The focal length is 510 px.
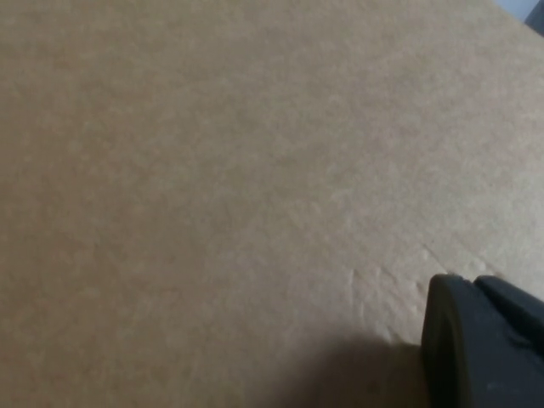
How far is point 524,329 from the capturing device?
91mm

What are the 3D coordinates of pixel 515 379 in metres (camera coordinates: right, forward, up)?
(0.035, 0.073, -0.024)

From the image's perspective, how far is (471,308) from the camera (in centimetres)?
9.8

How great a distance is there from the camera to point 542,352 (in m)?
0.083

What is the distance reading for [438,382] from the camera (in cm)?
10.4

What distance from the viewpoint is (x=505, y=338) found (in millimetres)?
87

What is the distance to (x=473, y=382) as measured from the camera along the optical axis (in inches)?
2.82

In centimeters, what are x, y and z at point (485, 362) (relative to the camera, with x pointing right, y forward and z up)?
(3.3, 7.9, -2.3)

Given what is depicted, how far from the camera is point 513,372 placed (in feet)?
0.247

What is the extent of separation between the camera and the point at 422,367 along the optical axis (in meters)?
0.116

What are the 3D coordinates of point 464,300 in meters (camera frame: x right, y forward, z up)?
(0.039, 0.101, -0.018)

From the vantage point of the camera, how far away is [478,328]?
90 mm
